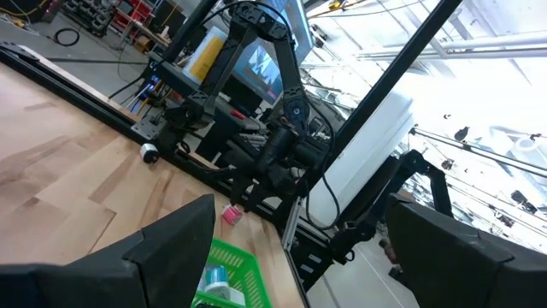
Measured from the fingertips in the gripper frame, the green basket at pixel (x=226, y=256) lies 8.3 centimeters left, 22.0 centimeters down and 23.4 centimeters forward.
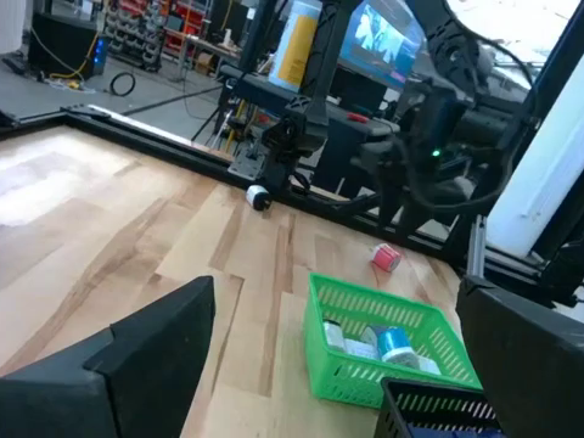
Measured from the fingertips in the gripper frame, the green basket at pixel (x=344, y=376) lies 2.2 centimeters right, 15.7 centimeters down and 14.5 centimeters forward.
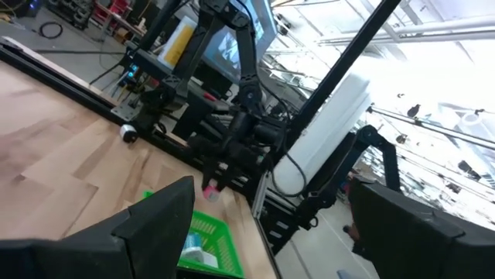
Measured from the fingertips in the gripper frame, the green basket at pixel (x=209, y=227) lies 7.8 centimeters left, 21.8 centimeters down and 24.3 centimeters forward.
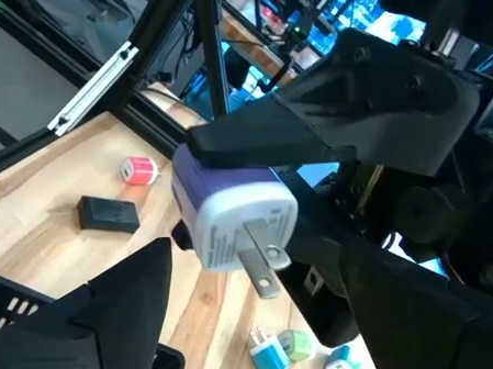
Measured from the fingertips in the gripper frame, the black basket at pixel (x=3, y=301) lies 16.5 centimeters left, 9.8 centimeters down and 10.5 centimeters forward.
